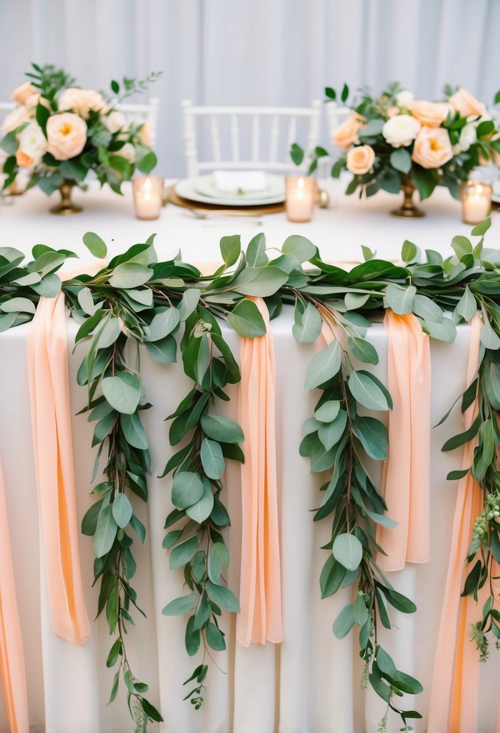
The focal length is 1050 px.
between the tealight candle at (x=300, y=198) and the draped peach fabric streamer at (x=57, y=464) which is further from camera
That would be the tealight candle.
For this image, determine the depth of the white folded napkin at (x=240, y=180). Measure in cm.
I'd say 252.2 centimeters.
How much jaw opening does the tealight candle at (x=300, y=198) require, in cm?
6.8 centimeters wide.
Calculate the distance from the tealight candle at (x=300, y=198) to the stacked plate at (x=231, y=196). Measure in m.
0.219 meters or so.
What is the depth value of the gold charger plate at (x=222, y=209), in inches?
About 96.5 inches.
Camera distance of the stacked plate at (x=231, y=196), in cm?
Depth: 246.8 centimeters.
